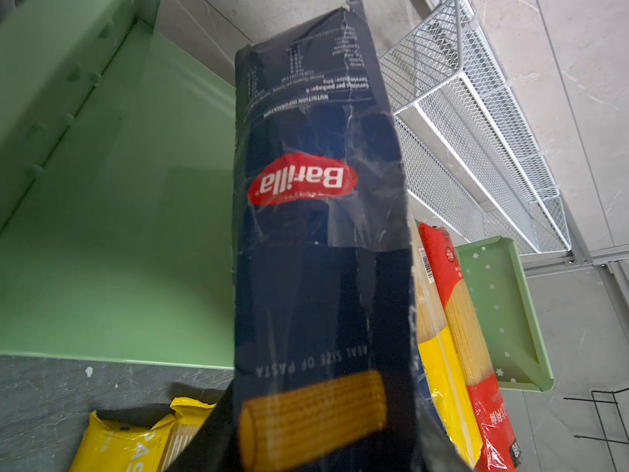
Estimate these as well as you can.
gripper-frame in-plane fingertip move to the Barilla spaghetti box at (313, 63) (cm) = left 0.2 and up 9.4
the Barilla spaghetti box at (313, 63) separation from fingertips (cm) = 10.2
